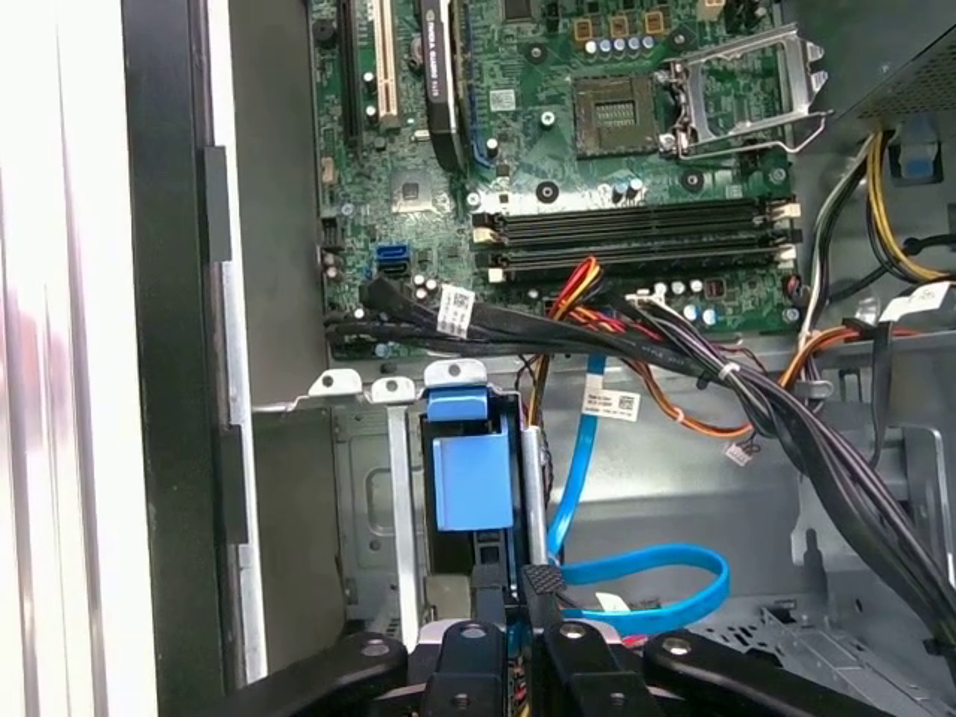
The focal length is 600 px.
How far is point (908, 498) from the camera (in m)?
0.299
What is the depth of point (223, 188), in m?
0.161
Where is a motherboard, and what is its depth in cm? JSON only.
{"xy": [505, 142], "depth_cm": 31.1}
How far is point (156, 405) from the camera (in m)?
0.154
